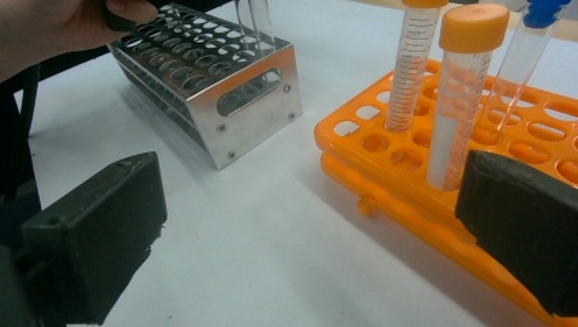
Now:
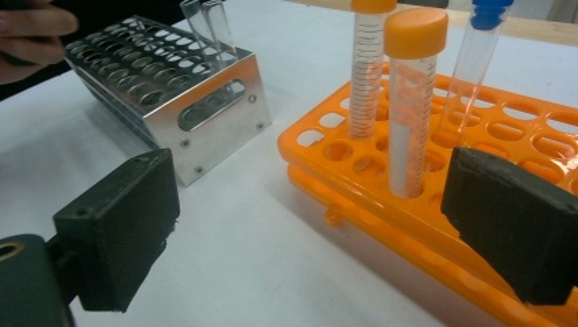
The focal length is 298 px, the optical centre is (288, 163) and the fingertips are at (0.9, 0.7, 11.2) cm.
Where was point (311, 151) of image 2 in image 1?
[347, 141]
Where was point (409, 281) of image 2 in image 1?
[439, 271]
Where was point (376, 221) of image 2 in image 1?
[409, 211]
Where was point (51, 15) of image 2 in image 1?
out of view
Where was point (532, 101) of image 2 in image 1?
[574, 102]
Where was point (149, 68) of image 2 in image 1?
[189, 54]
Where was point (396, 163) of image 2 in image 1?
[436, 155]
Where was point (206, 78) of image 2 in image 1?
[246, 66]
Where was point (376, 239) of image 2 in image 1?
[408, 229]
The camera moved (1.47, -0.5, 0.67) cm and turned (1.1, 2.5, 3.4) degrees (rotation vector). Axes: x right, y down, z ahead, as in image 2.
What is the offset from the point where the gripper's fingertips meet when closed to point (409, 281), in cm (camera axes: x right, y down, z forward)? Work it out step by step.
Same point in image 1: (439, 271)
Lens distortion: small
With the camera's turn undone = (439, 271) rotated by (-1.1, -2.5, -3.4) degrees = (430, 266)
Shift in x = 430 - 409 = 21 px
Pixels from centre = 430 - 288 = 142 px
Depth = (focal length × move right - pixels from centre × move ahead) / shift = (298 × 1.47 - 142 × 0.67) / 21 = (438.06 - 95.14) / 21 = 342.92 / 21 = 16.3 cm
Right of the camera = (x - centre x) × depth / focal length = (409 - 288) × 16.3 / 298 = 6.6 cm
Down from the camera = (y - centre y) × depth / focal length = (281 - 163) × 16.3 / 298 = 6.5 cm
From the fingertips = (right, down, depth) - fingertips = (6.6, 6.5, 16.3) - (0.9, 0.7, 11.2) = (5.7, 5.8, 5.1) cm
Between the fingers? no
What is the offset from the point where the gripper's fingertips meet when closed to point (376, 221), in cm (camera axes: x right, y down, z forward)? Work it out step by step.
Same point in image 1: (409, 211)
Lens distortion: small
With the camera's turn undone = (409, 211) rotated by (-1.1, -2.5, -3.4) degrees = (397, 209)
Shift in x = 397 - 376 = 21 px
Pixels from centre = 397 - 288 = 109 px
Depth = (focal length × move right - pixels from centre × move ahead) / shift = (298 × 1.47 - 109 × 0.67) / 21 = (438.06 - 73.03) / 21 = 365.03 / 21 = 17.4 cm
Right of the camera = (x - centre x) × depth / focal length = (376 - 288) × 17.4 / 298 = 5.1 cm
Down from the camera = (y - centre y) × depth / focal length = (221 - 163) × 17.4 / 298 = 3.4 cm
From the fingertips = (right, down, depth) - fingertips = (5.1, 3.4, 17.4) - (0.9, 0.7, 11.2) = (4.2, 2.7, 6.2) cm
Between the fingers? no
